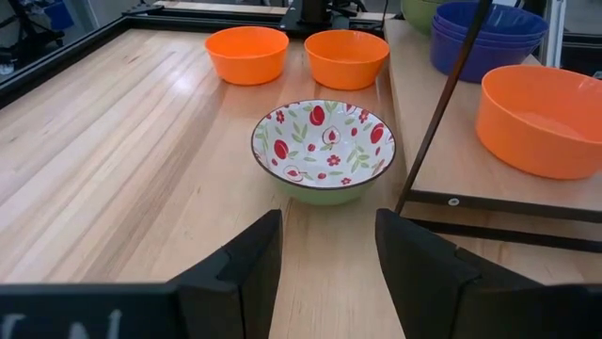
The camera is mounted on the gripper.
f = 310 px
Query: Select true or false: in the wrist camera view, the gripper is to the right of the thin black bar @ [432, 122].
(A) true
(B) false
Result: B
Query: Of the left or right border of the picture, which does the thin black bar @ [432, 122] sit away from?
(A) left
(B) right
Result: A
